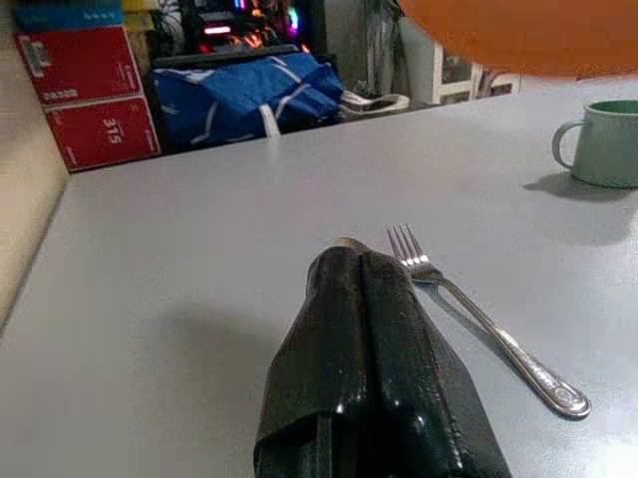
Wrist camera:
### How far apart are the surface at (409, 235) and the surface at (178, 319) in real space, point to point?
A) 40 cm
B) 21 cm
B

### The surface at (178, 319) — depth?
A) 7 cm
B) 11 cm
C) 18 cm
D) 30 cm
D

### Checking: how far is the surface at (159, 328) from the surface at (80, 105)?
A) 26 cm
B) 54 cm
B

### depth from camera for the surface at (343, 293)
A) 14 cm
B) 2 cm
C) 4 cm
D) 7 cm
D

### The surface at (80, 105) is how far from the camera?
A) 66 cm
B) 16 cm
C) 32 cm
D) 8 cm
A

